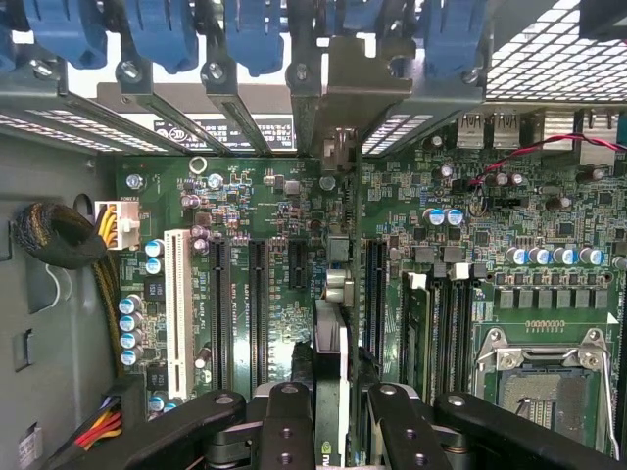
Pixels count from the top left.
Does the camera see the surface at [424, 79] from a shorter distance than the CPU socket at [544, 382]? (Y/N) Y
